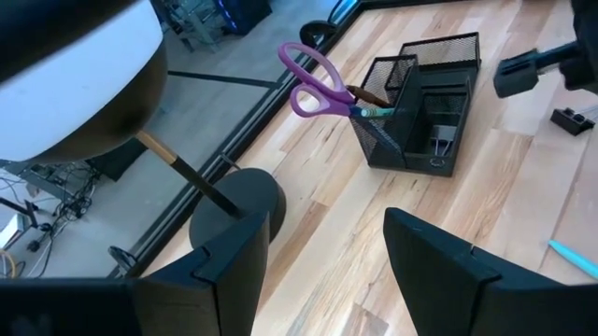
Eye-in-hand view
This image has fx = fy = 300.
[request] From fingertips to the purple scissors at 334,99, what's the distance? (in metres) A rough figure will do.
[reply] 0.24 metres
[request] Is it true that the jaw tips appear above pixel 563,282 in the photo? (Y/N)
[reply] Y
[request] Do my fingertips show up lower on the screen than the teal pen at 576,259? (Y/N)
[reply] N
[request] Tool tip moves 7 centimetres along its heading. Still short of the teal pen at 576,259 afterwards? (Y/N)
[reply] Y
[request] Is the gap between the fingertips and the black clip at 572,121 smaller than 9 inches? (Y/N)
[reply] N
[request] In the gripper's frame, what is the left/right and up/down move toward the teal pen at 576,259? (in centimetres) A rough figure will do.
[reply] right 22 centimetres; down 10 centimetres
